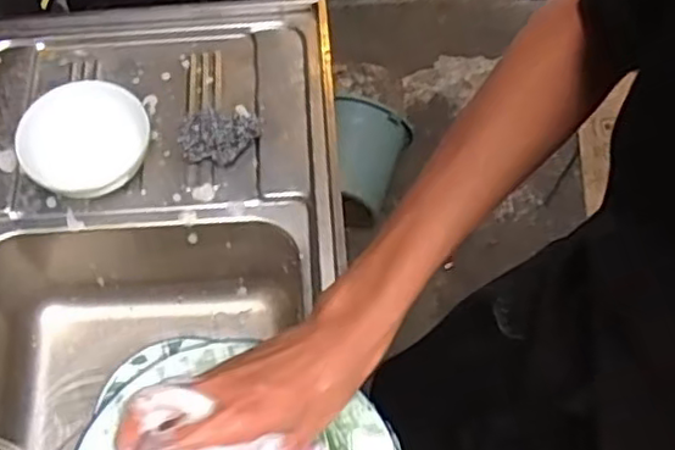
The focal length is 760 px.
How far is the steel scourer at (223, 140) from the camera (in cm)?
86.8
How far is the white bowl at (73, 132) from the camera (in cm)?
84.9
